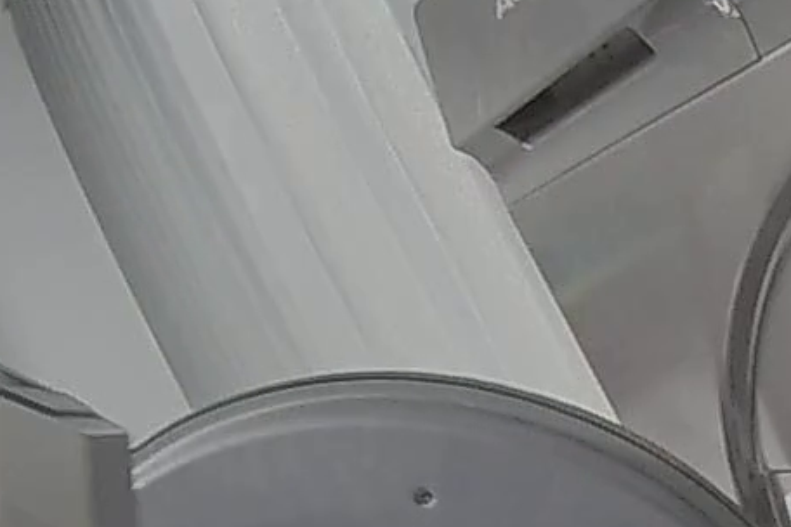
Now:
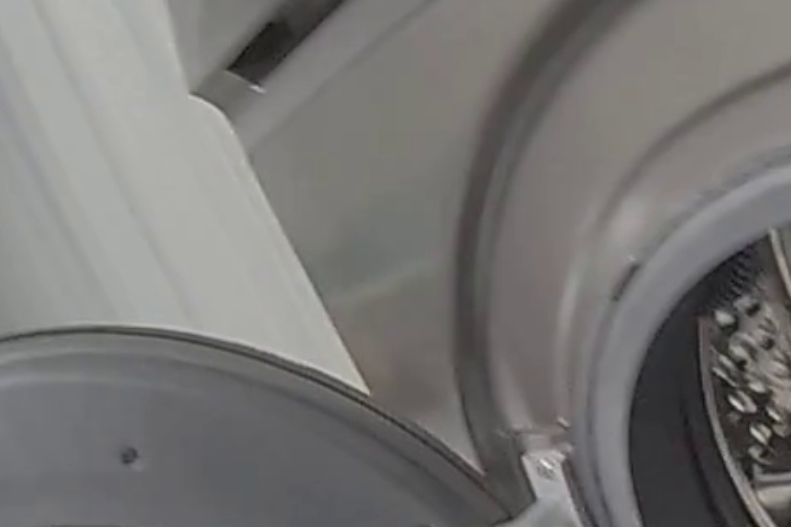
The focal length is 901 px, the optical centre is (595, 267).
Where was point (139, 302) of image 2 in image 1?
[320, 326]
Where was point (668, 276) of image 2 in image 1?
out of view
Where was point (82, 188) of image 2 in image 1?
[264, 217]
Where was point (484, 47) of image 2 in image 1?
[781, 123]
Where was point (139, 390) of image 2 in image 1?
[431, 434]
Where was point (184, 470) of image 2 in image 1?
[472, 508]
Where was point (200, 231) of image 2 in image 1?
[385, 259]
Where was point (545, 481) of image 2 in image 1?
out of view
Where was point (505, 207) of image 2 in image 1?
[787, 265]
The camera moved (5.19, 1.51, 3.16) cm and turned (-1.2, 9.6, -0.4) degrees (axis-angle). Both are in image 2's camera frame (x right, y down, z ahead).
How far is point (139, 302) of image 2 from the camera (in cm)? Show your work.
In image 1: (320, 326)
Lens distortion: too large to triangulate
Depth ~ 204.8 cm
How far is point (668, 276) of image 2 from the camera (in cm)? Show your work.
In image 1: out of view, so can't triangulate
Depth ~ 29.9 cm
